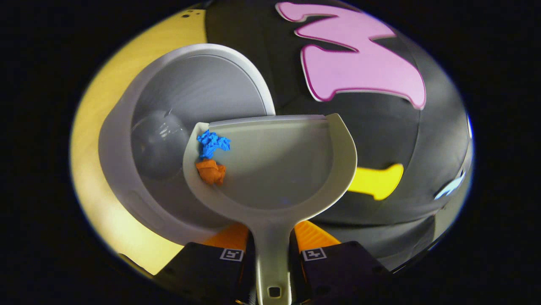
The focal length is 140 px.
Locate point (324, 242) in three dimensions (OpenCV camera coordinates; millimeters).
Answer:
(39, 72, 75)

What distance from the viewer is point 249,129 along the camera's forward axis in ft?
0.59

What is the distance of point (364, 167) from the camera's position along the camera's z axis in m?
0.29

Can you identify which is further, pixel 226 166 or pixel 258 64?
pixel 258 64

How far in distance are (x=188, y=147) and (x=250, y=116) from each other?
0.338ft

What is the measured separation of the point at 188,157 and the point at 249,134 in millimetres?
88

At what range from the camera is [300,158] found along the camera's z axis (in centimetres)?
16.8

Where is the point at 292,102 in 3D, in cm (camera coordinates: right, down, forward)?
(4.7, -13.2, 27.5)

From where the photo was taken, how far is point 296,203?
0.15 metres

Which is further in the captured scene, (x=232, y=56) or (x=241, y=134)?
(x=241, y=134)

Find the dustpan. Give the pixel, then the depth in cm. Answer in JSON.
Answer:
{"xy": [278, 169], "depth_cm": 16.6}

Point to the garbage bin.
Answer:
(126,186)

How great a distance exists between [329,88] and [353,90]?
0.174 feet

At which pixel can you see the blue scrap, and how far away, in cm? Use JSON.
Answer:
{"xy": [213, 143], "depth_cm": 16.7}

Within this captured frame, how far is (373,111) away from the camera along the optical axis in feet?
0.69

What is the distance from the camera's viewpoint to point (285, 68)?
233 millimetres

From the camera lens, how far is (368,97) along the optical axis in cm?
19.7

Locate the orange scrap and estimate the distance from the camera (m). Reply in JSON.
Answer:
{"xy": [211, 172], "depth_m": 0.151}

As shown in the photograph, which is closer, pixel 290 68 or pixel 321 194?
pixel 321 194

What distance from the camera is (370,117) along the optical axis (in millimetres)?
221
